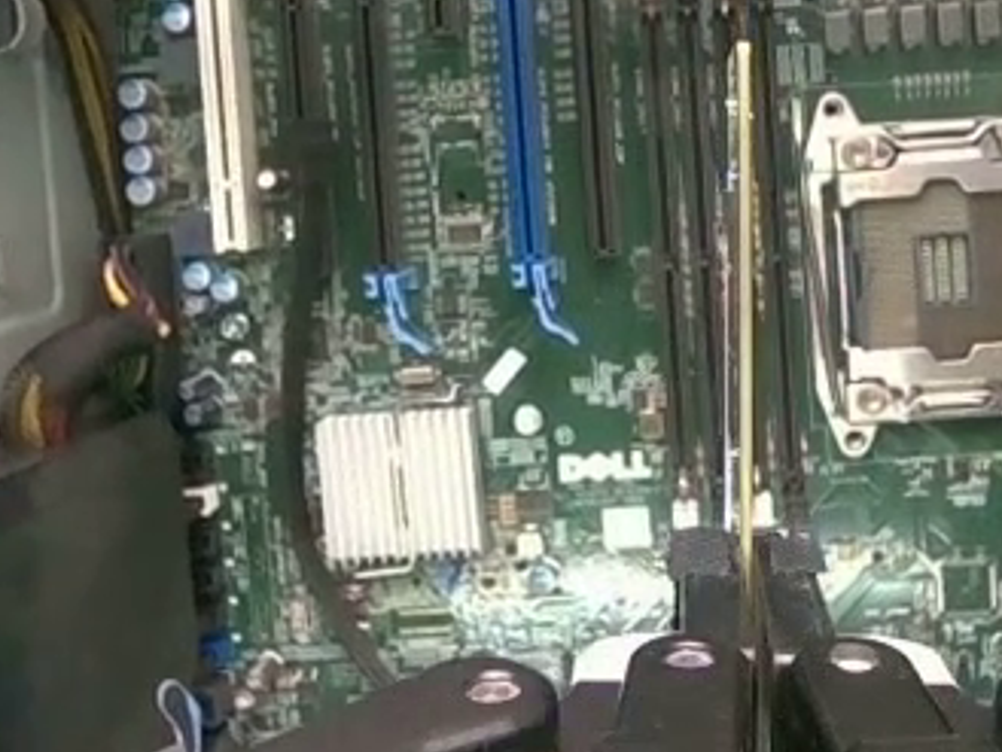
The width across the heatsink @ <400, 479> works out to 4.5 centimeters.
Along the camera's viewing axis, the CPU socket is 33.9 centimeters out.
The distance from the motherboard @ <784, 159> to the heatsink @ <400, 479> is 14.2 centimeters.
